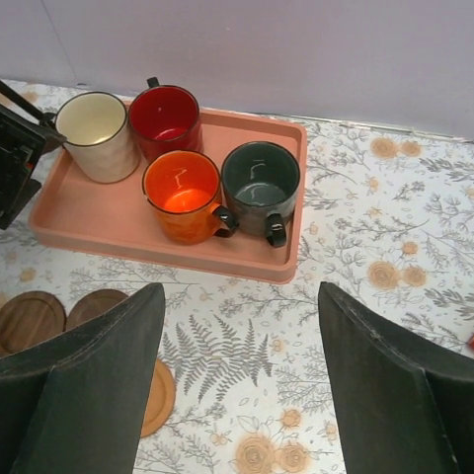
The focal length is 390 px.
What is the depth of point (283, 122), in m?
0.551
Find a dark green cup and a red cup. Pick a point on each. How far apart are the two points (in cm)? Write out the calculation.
Dark green cup: at (261, 178), depth: about 49.3 cm
Red cup: at (165, 117), depth: about 52.4 cm
Difference across the image: about 15.6 cm
Depth difference = 52.4 - 49.3 = 3.1 cm
Total distance = sqrt(difference across the image^2 + depth difference^2) = sqrt(15.6^2 + 3.1^2) = 15.9 cm
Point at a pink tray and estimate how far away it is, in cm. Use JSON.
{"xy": [96, 217], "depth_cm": 51.8}
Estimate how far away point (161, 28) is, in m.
0.522
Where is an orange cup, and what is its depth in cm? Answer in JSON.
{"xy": [183, 193], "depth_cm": 51.9}
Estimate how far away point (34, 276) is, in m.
0.501
